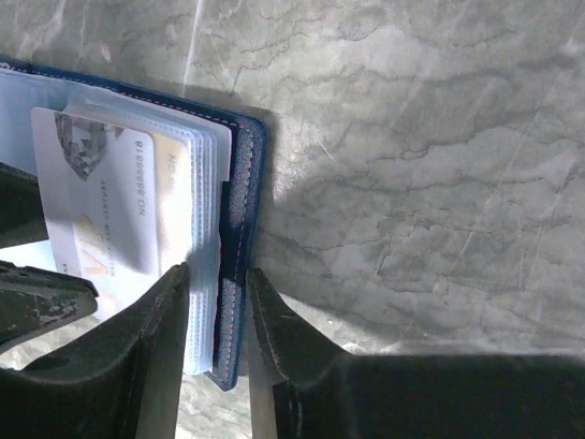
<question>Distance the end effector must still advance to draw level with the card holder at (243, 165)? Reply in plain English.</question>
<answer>For the fingertips to be even with the card holder at (243, 165), the arm must advance 18 millimeters.</answer>
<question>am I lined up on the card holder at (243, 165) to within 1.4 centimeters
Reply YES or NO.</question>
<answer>NO.</answer>
